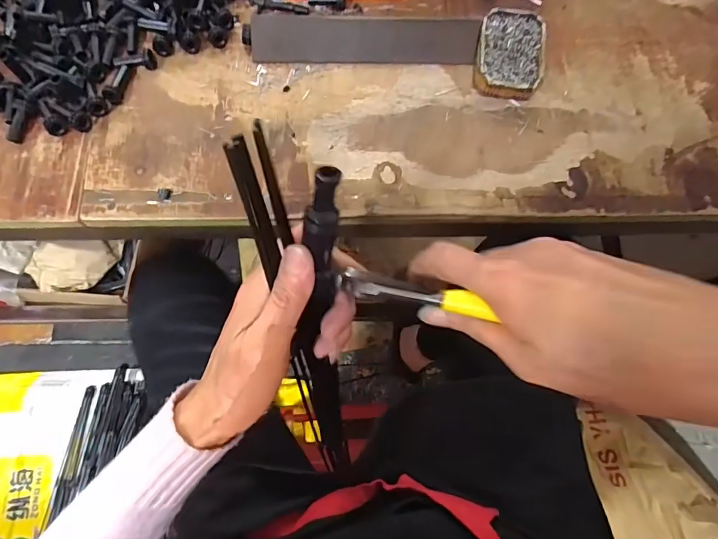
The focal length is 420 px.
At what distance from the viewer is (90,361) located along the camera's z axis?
3.339 feet

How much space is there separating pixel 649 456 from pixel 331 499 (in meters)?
0.58

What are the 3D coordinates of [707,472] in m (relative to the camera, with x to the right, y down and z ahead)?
(0.600, 0.353, 0.769)

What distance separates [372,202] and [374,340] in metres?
0.72

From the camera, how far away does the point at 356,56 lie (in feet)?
1.41

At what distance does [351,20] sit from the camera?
1.360 feet

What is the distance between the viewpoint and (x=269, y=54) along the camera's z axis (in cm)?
41.9

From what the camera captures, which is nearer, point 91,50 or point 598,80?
point 91,50

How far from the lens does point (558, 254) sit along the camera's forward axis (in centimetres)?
19.9

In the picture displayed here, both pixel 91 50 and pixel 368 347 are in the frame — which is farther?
pixel 368 347

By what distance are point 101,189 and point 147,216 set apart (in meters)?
0.05

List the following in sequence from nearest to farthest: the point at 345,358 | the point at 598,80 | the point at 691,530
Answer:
1. the point at 598,80
2. the point at 691,530
3. the point at 345,358

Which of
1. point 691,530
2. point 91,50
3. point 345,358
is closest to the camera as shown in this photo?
point 91,50

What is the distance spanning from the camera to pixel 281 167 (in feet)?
1.28

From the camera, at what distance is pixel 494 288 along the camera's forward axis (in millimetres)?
200

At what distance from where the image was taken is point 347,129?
410 mm

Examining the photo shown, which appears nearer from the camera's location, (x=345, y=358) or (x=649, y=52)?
(x=649, y=52)

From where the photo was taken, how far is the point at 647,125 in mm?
428

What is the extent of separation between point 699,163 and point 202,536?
59.6 centimetres

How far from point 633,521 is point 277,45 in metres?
0.87

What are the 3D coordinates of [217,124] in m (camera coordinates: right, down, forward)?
(-0.136, -0.137, 0.398)

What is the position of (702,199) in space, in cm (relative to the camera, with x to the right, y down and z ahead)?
(30.8, -6.2, 40.8)

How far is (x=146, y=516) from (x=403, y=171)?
333 millimetres
